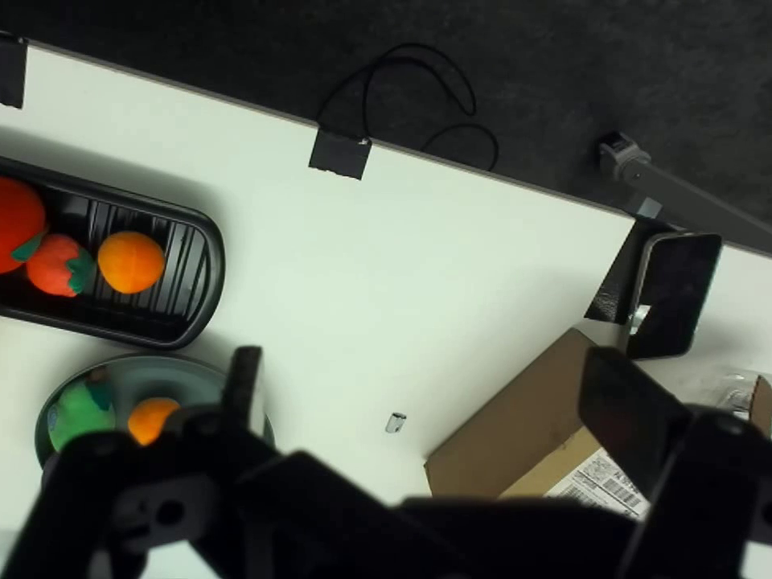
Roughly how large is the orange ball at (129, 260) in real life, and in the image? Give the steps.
True size ≈ 5.7 cm
Edge pixels: (107, 238), (153, 284)
Size in the image = √((153 − 107)² + (284 − 238)²) = 65 px
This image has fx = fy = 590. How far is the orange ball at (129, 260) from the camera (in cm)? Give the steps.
Depth = focal length × true size ÷ size in the image = 590 × 5.7 ÷ 65 = 51.7 cm
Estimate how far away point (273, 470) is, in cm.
9.5
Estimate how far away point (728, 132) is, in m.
1.488
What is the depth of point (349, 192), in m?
0.549
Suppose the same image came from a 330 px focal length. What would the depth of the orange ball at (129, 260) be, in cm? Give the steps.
Depth = focal length × true size ÷ size in the image = 330 × 5.7 ÷ 65 = 28.9 cm
